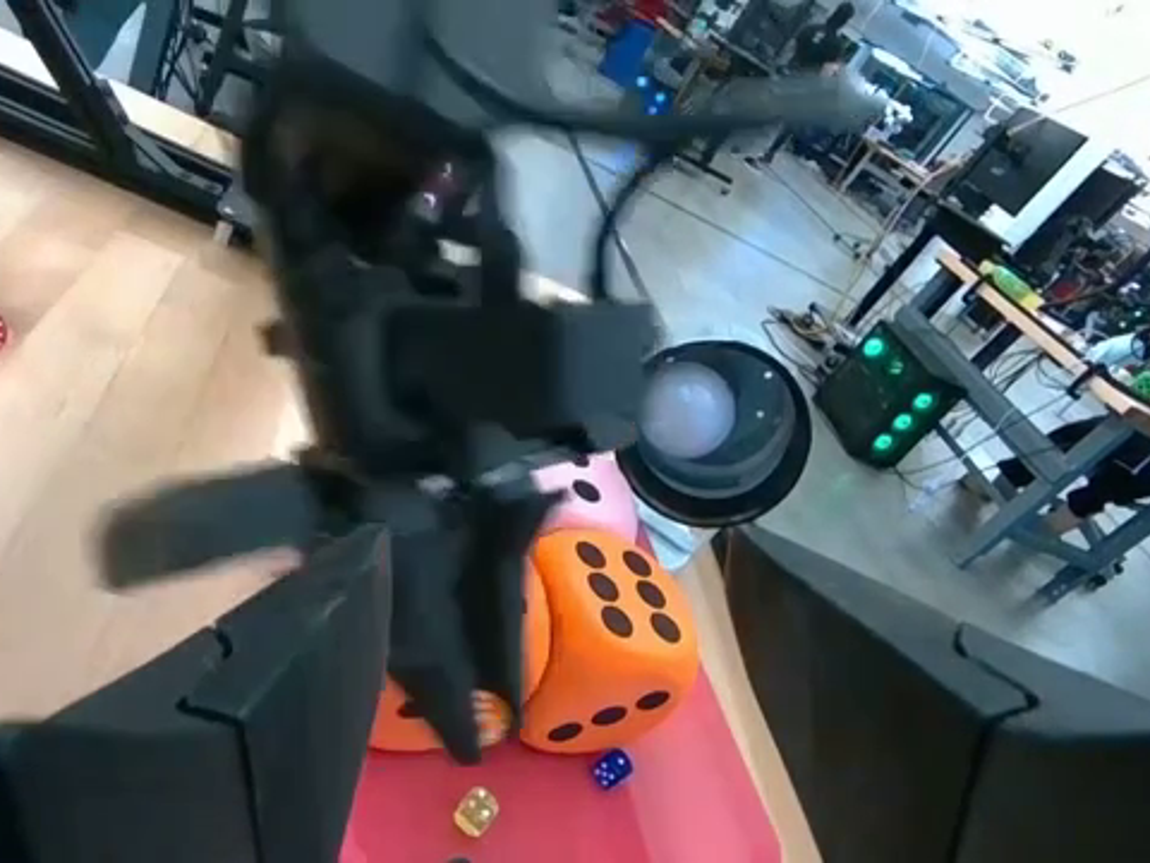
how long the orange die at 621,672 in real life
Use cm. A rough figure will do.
About 10 cm.
